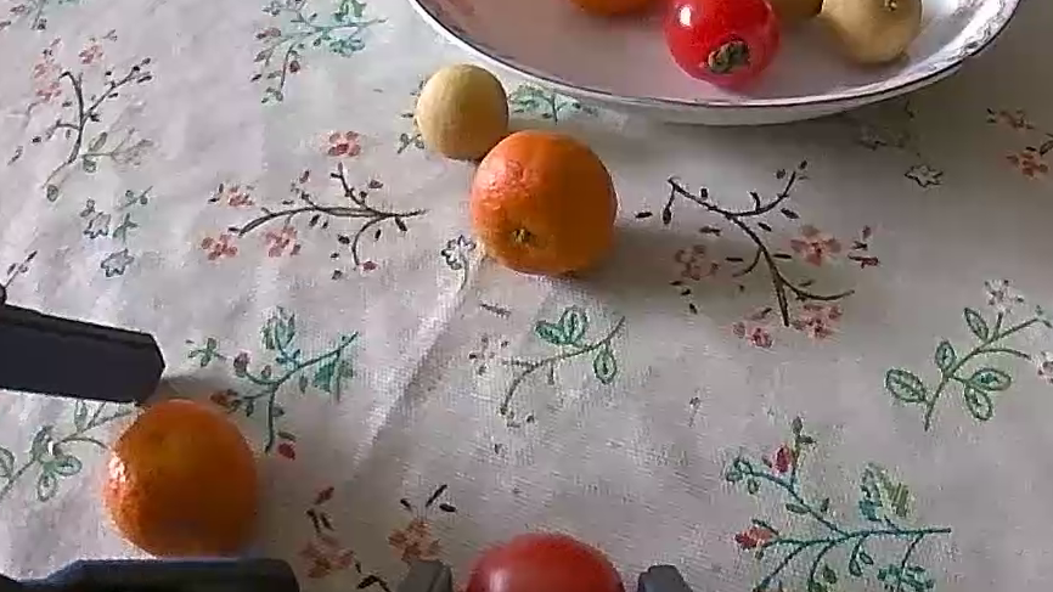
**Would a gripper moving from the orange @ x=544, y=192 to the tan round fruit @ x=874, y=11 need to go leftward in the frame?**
no

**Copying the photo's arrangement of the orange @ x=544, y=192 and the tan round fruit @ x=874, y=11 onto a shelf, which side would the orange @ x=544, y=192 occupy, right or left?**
left

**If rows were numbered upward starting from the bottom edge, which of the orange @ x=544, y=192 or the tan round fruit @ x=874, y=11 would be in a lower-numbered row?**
the orange

